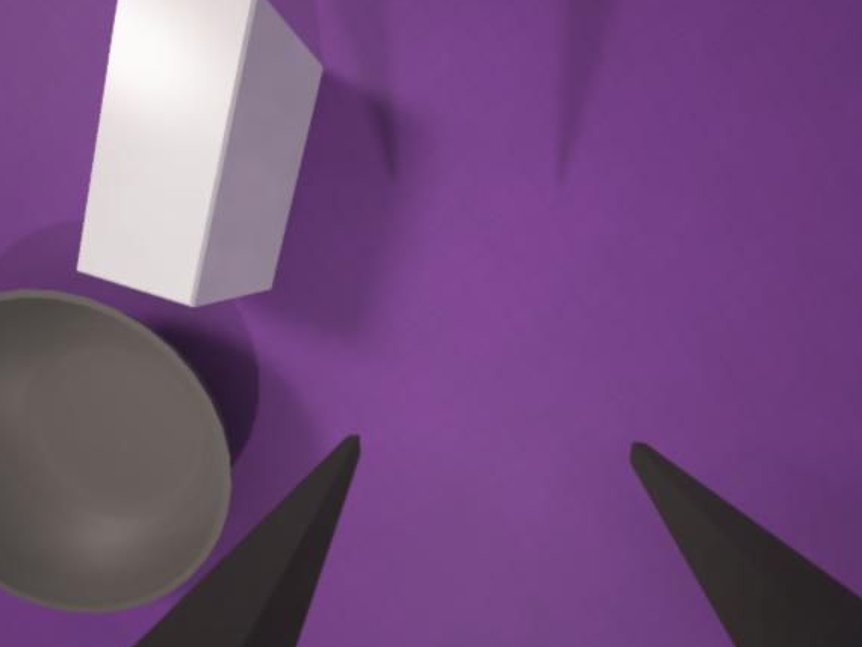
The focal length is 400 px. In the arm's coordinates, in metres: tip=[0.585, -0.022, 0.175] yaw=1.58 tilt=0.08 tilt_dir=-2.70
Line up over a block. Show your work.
Block: at (195, 136)
Going straight down, the gripper lands at: (483, 349)
Gap right in the image: about -0.087 m
Gap up in the image: about 0.075 m
Image right, in the arm's axes = (cos(yaw), sin(yaw)) = (cos(1.58), sin(1.58)) = (-0.009, 1.000)
Image up, in the arm's axes = (-sin(yaw), cos(yaw)) = (-1.000, -0.009)
Move = gap right * image right + gap up * image up = -0.087 * (-0.009, 1.000) + 0.075 * (-1.000, -0.009) = (-0.074, -0.088) m
Target = tip + move = (0.585, -0.022) + (-0.074, -0.088) = (0.511, -0.110) m
Length of the move = sqrt((-0.074)^2 + (-0.088)^2) = 0.115 m
Lined up already (within 0.02 m)? 0.115 >= 0.02, so no
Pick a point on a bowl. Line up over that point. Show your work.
Bowl: at (88, 454)
Going straight down, the gripper lands at: (483, 349)
Gap right in the image: about -0.182 m
Gap up in the image: about -0.054 m
Image right, in the arm's axes = (cos(yaw), sin(yaw)) = (cos(1.58), sin(1.58)) = (-0.009, 1.000)
Image up, in the arm's axes = (-sin(yaw), cos(yaw)) = (-1.000, -0.009)
Move = gap right * image right + gap up * image up = -0.182 * (-0.009, 1.000) + (-0.054) * (-1.000, -0.009) = (0.056, -0.182) m
Target = tip + move = (0.585, -0.022) + (0.056, -0.182) = (0.641, -0.204) m
Length of the move = sqrt(0.056^2 + (-0.182)^2) = 0.190 m
Lined up already (within 0.02 m)? 0.190 >= 0.02, so no
